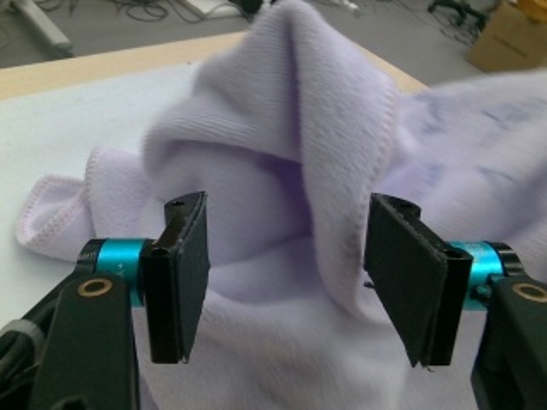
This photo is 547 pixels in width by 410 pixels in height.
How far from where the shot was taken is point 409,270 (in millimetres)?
81

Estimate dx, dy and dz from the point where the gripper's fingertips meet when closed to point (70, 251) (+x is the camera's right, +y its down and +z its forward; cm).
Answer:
(-10.3, 1.6, 6.3)

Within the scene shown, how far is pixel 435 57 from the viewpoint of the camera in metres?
2.492

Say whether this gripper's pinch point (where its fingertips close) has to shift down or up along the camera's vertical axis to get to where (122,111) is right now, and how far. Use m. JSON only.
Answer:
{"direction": "up", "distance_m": 0.078}

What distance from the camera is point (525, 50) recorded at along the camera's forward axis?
7.515 ft

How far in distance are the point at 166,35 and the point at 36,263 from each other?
72.95 inches

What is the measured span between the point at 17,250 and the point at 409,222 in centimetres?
18.6

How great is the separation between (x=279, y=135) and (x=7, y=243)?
5.99 inches

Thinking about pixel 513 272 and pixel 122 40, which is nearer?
pixel 513 272

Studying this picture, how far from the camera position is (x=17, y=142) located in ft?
0.744

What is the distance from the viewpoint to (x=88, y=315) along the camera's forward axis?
61 mm

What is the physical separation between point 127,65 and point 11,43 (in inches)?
58.38

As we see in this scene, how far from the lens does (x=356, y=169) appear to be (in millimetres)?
118

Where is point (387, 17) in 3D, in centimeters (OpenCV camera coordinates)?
(84.5, -140.0, 281.4)

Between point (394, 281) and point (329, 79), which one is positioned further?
point (329, 79)

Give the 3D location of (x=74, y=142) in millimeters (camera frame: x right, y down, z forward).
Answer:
(-134, -42, 240)

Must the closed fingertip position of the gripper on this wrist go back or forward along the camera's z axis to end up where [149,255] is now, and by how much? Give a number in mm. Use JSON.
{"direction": "back", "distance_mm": 40}

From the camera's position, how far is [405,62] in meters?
2.311

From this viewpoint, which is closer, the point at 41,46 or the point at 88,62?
the point at 88,62

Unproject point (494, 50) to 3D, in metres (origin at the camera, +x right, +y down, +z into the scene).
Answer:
(1.399, -0.981, 2.422)

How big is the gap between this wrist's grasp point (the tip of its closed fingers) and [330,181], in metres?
0.022

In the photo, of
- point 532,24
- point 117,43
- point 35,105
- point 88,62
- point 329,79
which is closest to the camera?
point 329,79

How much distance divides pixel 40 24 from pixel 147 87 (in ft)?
4.969

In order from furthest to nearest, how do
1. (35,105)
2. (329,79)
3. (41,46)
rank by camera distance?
1. (41,46)
2. (35,105)
3. (329,79)

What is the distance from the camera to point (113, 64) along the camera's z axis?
33.5 cm

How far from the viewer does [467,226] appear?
0.518 feet

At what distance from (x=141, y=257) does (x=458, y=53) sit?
3.096 metres
